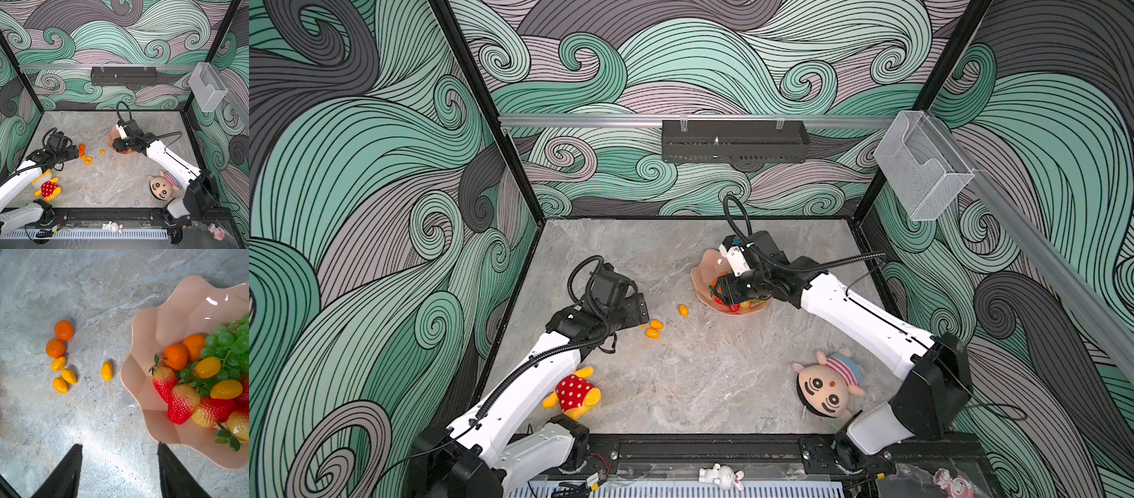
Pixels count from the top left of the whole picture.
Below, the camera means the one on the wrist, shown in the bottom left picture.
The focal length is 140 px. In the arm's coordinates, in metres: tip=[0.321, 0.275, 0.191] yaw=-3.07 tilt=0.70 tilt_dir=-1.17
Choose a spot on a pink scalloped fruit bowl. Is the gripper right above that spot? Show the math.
Pink scalloped fruit bowl: at (182, 313)
Where the gripper would land: (141, 418)
Offset right in the picture ~ 0.080 m
Offset up in the picture ~ 0.172 m
Picture right, in the arm's axes = (cos(yaw), sin(yaw)) = (cos(-3.07), sin(-3.07)) = (-0.997, -0.072)
Picture up, in the arm's axes = (-sin(yaw), cos(yaw)) = (0.072, -0.997)
Move = offset right * picture right + offset up * picture up = 0.080 * (-0.997, -0.072) + 0.172 * (0.072, -0.997) = (-0.067, -0.177) m
Goal = tip + move = (0.321, 0.275) + (-0.067, -0.177) = (0.254, 0.098) m
Distance to move = sqrt((-0.067)**2 + (-0.177)**2) = 0.189 m
Lined up (within 0.02 m)? 0.189 >= 0.02, so no
